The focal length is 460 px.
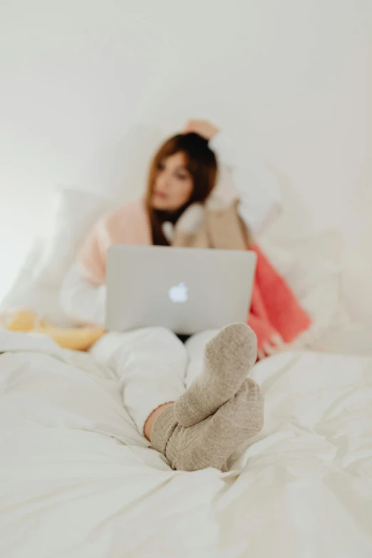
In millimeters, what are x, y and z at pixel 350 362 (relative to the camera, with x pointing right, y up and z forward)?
(416, -210, 1166)

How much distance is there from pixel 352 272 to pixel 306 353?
1316 millimetres

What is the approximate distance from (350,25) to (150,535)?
94.7 inches

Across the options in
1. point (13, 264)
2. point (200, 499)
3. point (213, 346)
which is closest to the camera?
point (200, 499)

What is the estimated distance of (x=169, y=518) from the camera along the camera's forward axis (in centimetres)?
53

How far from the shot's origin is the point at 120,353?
1212mm

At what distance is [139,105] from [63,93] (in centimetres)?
35

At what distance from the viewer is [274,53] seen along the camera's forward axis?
2234 millimetres

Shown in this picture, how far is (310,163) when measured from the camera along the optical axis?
2.33 meters

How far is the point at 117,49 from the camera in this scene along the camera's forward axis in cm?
214

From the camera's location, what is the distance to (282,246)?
212 centimetres

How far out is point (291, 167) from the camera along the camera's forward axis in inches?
92.1

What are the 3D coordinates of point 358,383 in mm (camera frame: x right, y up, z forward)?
(392, -237, 1055)

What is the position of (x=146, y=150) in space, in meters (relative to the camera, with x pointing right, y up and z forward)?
(-0.19, 0.63, 2.27)

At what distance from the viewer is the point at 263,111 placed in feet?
7.55

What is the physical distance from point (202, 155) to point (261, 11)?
84 centimetres

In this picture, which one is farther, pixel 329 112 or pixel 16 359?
pixel 329 112

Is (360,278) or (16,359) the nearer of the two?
(16,359)

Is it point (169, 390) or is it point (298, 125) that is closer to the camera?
point (169, 390)

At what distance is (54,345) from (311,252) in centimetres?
133

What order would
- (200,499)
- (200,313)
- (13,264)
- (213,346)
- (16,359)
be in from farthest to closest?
(13,264)
(200,313)
(16,359)
(213,346)
(200,499)

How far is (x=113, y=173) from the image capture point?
2254 millimetres

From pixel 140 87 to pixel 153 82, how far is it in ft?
0.22
